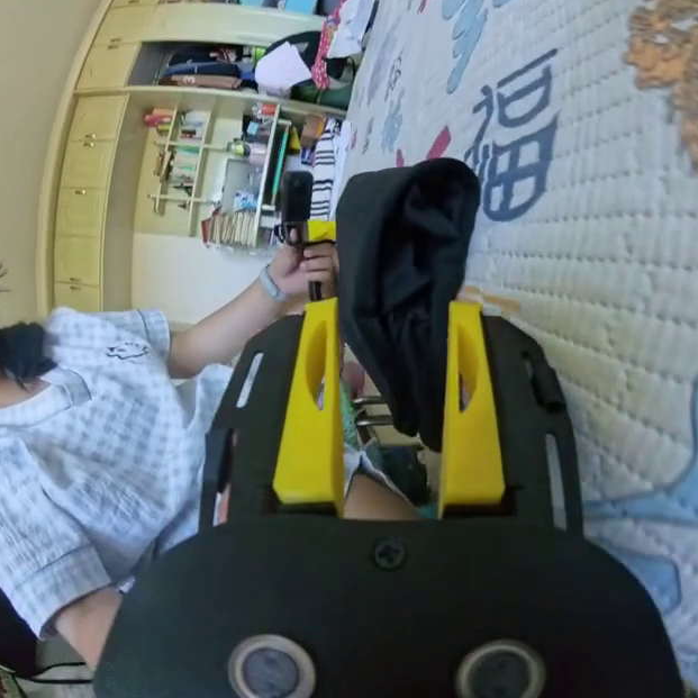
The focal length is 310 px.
Relative to the camera, pixel (247, 228) sits at a depth of 9.1 feet.
Out of pixel (586, 451) and pixel (142, 105), closest to the camera is pixel (586, 451).
The distance separating pixel (159, 272) and pixel (161, 236) is roughly 1.3 feet.
